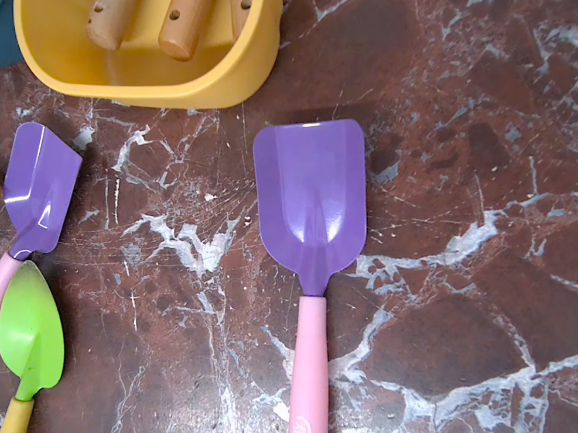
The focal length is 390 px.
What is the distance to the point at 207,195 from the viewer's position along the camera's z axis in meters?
0.29

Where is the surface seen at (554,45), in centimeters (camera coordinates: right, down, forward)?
(14.6, -8.6, 23.2)

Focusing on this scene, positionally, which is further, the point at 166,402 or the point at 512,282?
the point at 166,402

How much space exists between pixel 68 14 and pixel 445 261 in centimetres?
29.0

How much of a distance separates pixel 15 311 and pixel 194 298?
16.3 cm

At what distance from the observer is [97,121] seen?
314 millimetres

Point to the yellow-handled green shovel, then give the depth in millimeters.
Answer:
(31, 326), 321 millimeters

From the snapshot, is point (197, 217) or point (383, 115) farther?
point (197, 217)

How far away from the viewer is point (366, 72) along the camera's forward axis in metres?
0.26

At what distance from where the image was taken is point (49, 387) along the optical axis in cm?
31.5

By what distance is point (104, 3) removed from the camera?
0.885ft

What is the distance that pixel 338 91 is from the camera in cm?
26.4

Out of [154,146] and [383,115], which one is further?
[154,146]

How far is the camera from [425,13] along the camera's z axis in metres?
0.25

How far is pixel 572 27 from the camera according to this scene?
23.0 cm

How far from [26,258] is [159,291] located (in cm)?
12.9

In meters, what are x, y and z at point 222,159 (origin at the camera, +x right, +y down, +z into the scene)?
(-0.048, -0.036, 0.284)

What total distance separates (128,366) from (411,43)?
0.29 meters
